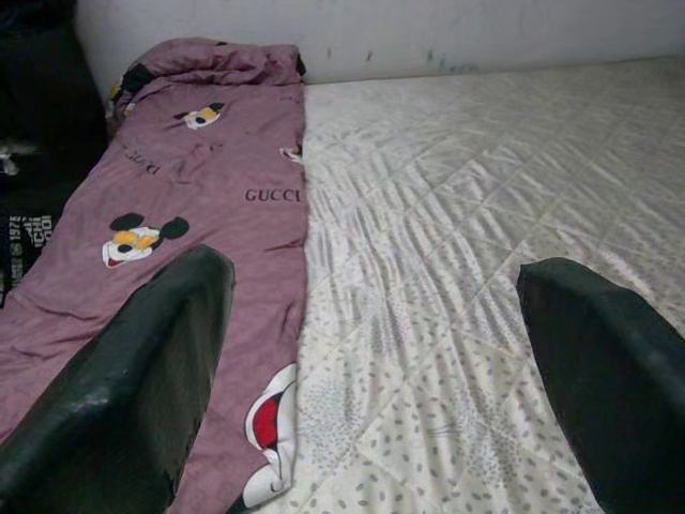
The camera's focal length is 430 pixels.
point (579, 206) observed depth = 73.0 cm
est. distance point (379, 211) to point (478, 288) = 23.2 cm
more distant: point (503, 275) or point (633, 137) = point (633, 137)
range point (503, 275) to point (579, 206) = 24.2 cm
camera-to-point (379, 211) distance = 74.6 cm
